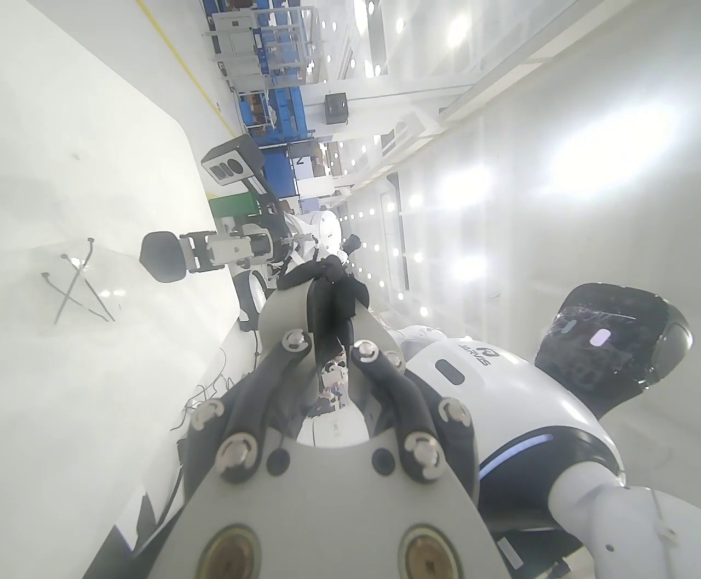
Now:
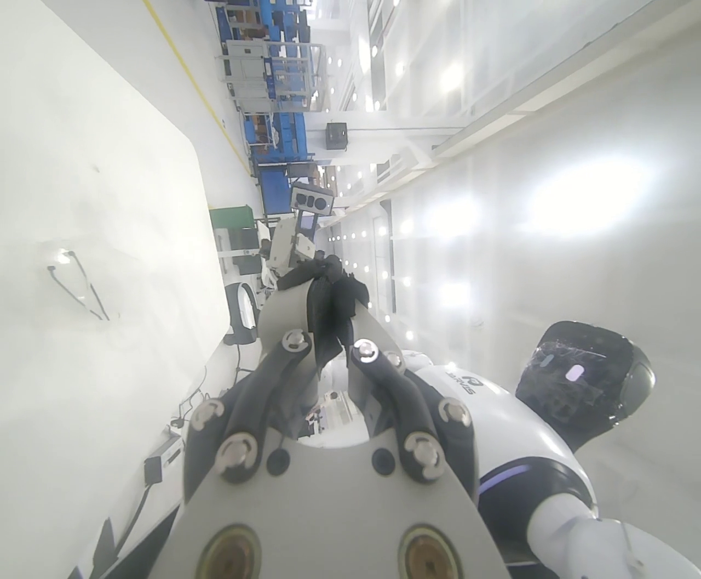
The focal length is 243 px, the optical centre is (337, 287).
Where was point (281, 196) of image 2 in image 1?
[284, 178]
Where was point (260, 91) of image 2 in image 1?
[252, 67]
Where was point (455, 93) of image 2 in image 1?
[462, 46]
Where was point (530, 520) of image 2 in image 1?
[551, 488]
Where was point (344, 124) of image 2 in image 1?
[343, 94]
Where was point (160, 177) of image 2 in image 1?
[150, 163]
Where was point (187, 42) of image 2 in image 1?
[171, 20]
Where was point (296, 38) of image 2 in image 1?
[285, 3]
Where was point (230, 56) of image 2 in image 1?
[217, 31]
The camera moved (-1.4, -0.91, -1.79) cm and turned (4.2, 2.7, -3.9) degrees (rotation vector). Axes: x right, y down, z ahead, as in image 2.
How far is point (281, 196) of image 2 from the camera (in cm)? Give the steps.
Match in image 1: (284, 178)
Lens distortion: small
Without the rotation = (284, 178) rotated by (-4.2, -2.7, 3.9) degrees = (280, 194)
Parallax in y = 194 - 196 = -2 px, too small to triangulate
Depth ~ 569.7 cm
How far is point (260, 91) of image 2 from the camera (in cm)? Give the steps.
Match in image 1: (252, 67)
Lens distortion: small
Without the rotation = (252, 67) rotated by (-4.2, -2.7, 3.9) degrees = (259, 89)
Parallax in y = 89 - 91 = -2 px, too small to triangulate
Depth ~ 426.8 cm
